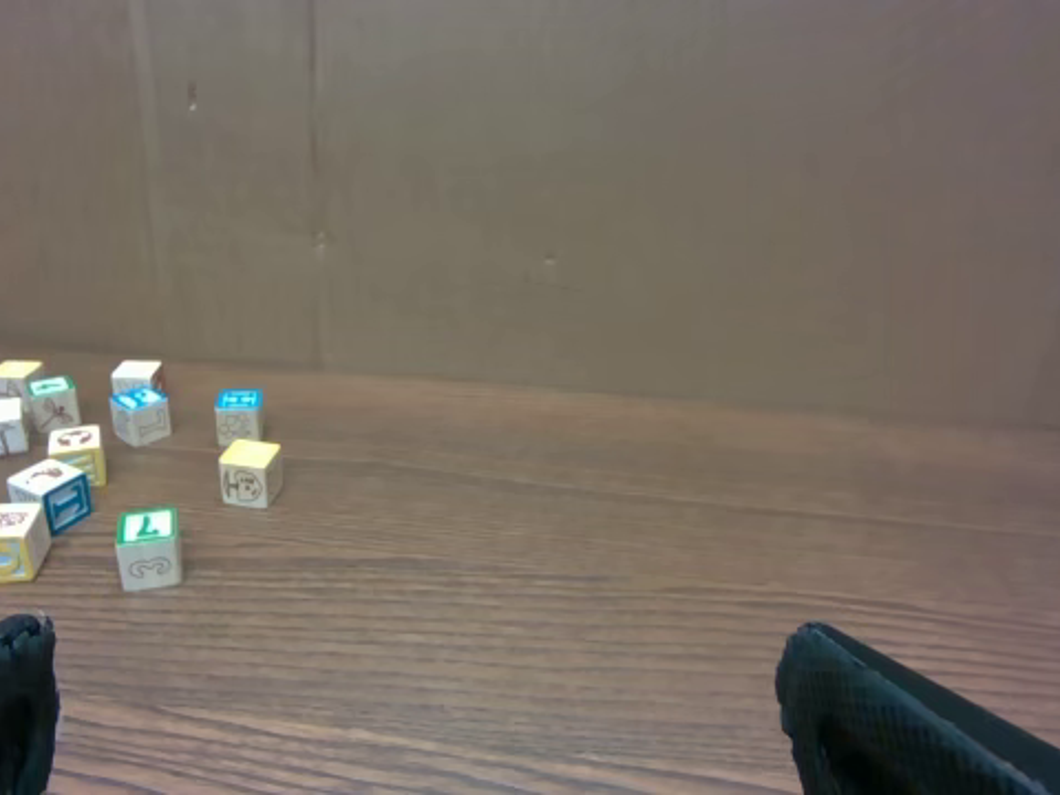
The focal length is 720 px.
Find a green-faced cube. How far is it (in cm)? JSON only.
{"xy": [146, 539], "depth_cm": 36.7}
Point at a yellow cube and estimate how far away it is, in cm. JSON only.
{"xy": [73, 442], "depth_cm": 45.3}
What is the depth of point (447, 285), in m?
0.606
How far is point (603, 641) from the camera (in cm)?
35.7
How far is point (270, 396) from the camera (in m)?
0.597
